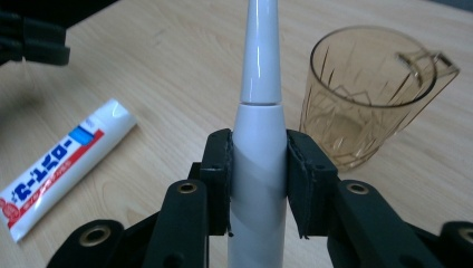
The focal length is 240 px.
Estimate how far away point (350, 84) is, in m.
0.22
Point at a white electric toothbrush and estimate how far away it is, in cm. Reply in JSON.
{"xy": [259, 112], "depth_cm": 8.6}
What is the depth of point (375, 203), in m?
0.06
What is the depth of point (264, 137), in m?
0.09
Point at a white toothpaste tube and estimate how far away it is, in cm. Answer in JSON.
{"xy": [60, 168], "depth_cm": 22.7}
